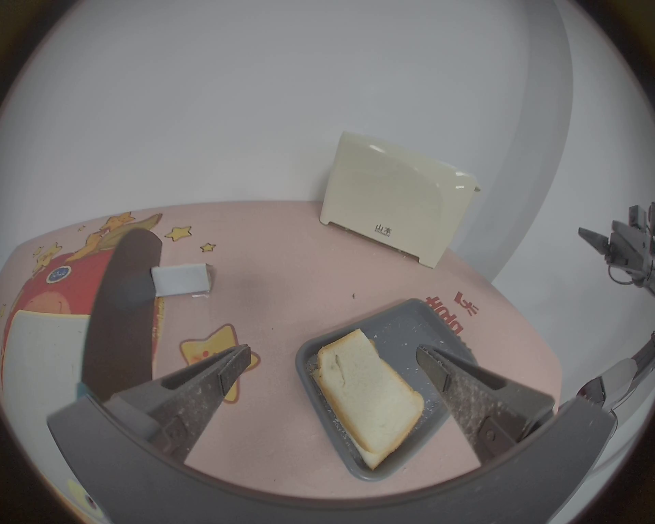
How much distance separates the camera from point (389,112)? Approximately 42.9 centimetres
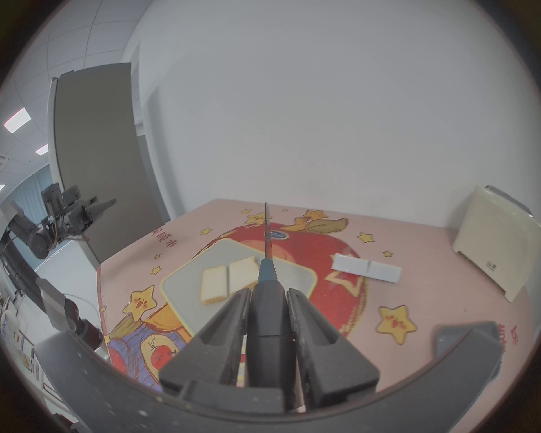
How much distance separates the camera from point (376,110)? Approximately 29.7 centimetres
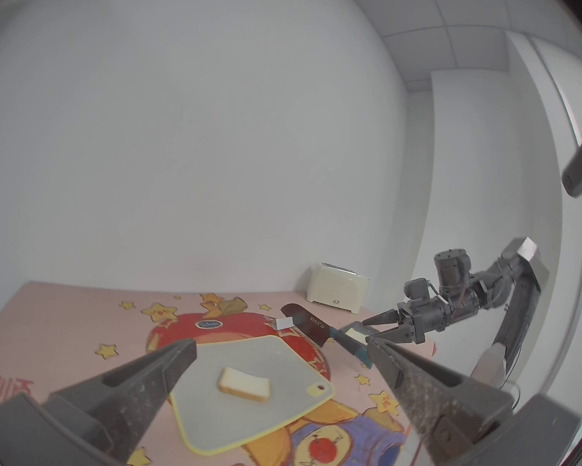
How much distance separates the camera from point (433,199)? Approximately 49.9 centimetres
